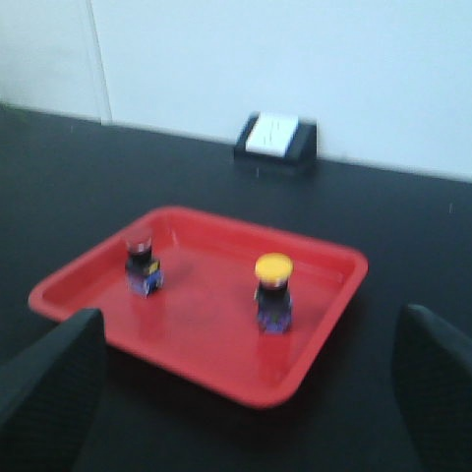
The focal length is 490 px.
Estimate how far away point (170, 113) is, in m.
1.141
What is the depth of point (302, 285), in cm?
59.5
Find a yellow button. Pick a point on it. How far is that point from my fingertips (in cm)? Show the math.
Where the fingertips would meet: pixel (248, 341), depth ≈ 12.0 cm
Yellow button: pixel (273, 267), depth ≈ 49.3 cm
Forward = object depth - fingertip depth = 49.3 - 12.0 = 37.3 cm
Right of the fingertips ≈ 2.6 cm
Down from the fingertips ≈ 1.8 cm
Straight-line distance = √(forward² + right² + down²) = √(37.3² + 2.6² + 1.8²) = 37.4 cm
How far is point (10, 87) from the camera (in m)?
1.390
